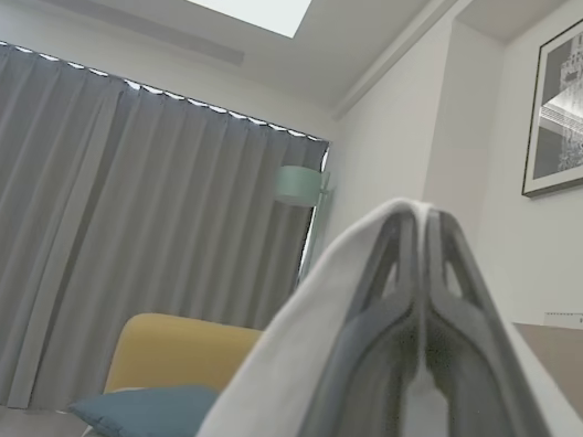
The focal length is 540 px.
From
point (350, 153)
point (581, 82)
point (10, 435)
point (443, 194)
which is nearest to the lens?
point (581, 82)

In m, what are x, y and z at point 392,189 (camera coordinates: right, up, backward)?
(0.463, 0.133, -2.459)

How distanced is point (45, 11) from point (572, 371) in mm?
3893

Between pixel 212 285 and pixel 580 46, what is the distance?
2.82 metres

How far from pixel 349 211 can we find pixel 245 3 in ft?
4.35

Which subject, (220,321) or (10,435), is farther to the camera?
(220,321)

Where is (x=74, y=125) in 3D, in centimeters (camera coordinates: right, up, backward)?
(-135.9, 60.7, -379.5)

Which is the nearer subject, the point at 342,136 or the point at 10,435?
the point at 10,435

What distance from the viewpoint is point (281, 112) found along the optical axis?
4049 mm

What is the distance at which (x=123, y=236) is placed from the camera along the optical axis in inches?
148.55

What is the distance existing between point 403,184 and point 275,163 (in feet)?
5.99

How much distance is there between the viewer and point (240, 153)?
3.99 m

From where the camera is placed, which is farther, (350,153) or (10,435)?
(350,153)

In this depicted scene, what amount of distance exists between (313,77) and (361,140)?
2.503 feet

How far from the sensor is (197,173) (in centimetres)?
391.2

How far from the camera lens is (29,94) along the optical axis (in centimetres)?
376.5

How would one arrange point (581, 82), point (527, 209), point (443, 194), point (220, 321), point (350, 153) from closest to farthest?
1. point (581, 82)
2. point (527, 209)
3. point (443, 194)
4. point (350, 153)
5. point (220, 321)

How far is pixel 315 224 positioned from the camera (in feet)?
12.84

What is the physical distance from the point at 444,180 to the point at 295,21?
1.53 metres

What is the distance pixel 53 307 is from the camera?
363.9 centimetres

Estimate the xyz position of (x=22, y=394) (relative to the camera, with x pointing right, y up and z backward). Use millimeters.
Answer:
(-1496, -997, -3508)

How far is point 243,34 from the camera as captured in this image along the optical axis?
3.45 metres

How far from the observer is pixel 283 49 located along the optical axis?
3463 millimetres
